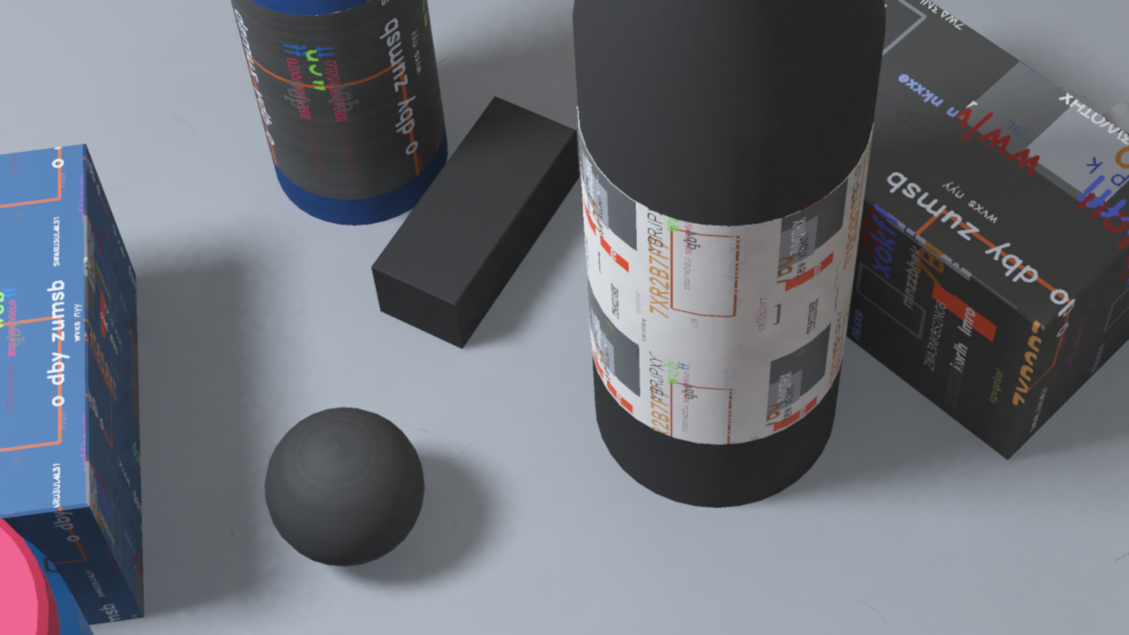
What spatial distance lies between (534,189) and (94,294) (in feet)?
0.480

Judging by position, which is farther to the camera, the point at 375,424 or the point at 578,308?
the point at 578,308

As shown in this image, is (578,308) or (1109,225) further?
(578,308)

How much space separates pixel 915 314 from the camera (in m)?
0.640

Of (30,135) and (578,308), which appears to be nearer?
(578,308)

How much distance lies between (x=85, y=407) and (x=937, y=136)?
10.21 inches

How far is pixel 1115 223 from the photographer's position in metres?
0.610

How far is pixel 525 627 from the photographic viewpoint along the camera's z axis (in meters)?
0.633

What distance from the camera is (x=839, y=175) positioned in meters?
0.527

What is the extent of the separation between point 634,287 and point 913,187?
0.105 metres

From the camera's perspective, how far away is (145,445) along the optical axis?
0.672 meters

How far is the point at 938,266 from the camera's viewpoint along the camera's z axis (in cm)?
61.2

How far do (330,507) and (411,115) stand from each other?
0.459 ft

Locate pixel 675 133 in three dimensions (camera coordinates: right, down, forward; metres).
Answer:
(0.026, -0.043, 0.498)

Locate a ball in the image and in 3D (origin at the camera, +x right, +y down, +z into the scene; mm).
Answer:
[344, 487], at (-63, 49, 610)

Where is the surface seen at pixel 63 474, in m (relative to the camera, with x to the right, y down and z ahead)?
(-0.137, 0.043, 0.583)

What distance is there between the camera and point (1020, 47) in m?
0.744

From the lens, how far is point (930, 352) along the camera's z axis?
64.8cm
